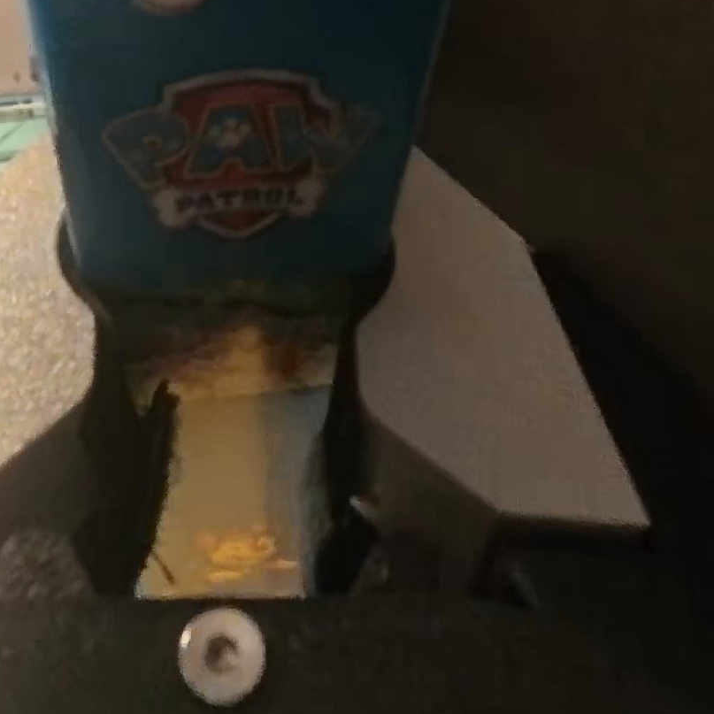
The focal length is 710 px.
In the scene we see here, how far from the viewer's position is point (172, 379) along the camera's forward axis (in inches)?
3.89

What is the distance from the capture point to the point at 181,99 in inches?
2.44

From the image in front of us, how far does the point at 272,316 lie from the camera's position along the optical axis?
9.2cm

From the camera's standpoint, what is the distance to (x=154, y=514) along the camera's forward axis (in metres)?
0.108

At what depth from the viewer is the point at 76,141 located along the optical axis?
0.064 m

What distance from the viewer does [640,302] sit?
0.292 ft

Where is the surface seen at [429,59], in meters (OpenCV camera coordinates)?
(0.007, -0.028, 0.065)

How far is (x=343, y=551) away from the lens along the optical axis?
0.097 m

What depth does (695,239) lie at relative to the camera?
79 millimetres

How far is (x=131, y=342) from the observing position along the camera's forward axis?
0.091 meters
